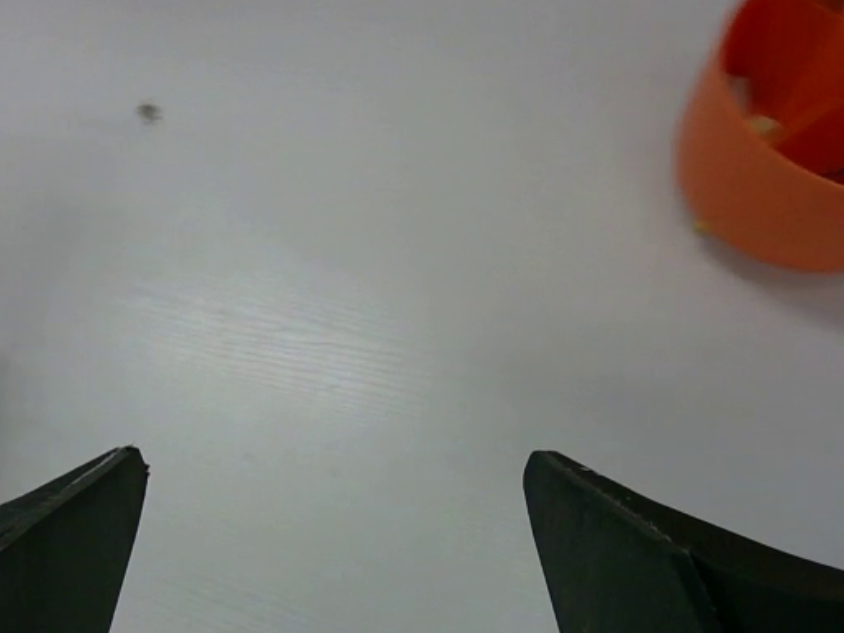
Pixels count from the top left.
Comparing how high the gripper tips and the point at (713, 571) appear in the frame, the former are higher.
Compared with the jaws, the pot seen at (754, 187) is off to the right.
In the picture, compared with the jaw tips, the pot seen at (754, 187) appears higher.
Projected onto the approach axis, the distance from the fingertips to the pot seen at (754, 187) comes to 191 millimeters.
